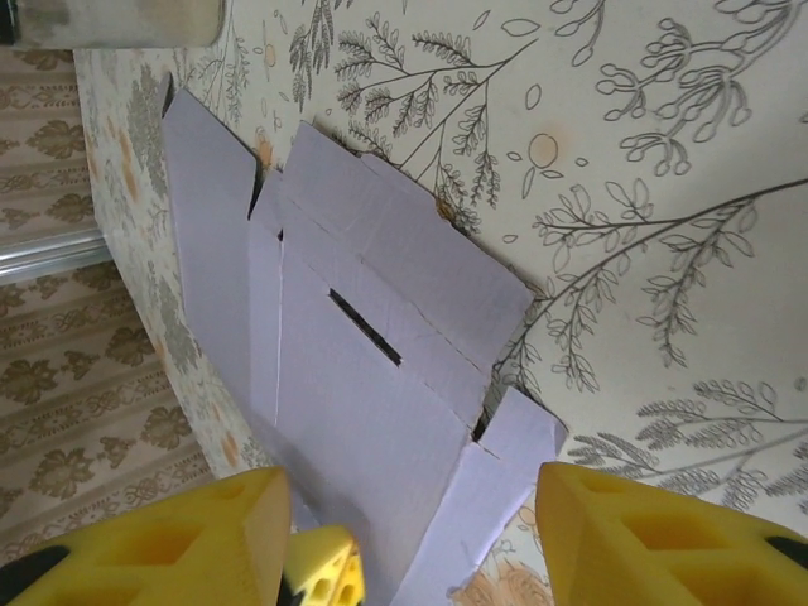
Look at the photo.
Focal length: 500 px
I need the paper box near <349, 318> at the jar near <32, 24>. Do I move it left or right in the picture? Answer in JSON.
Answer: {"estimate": "left"}
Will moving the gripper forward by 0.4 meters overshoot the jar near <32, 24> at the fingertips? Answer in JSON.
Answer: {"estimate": true}
